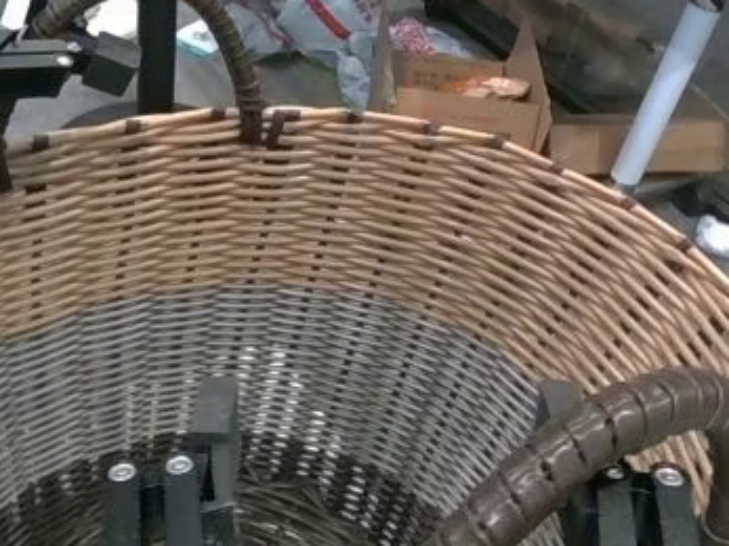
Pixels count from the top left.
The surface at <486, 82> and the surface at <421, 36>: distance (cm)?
34.7 cm.
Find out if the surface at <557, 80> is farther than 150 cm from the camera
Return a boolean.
True
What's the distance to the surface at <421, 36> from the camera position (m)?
1.913 m.
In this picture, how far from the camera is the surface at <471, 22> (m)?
2.463 m.
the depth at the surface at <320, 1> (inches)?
79.5 in.
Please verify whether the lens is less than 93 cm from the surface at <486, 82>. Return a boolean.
False
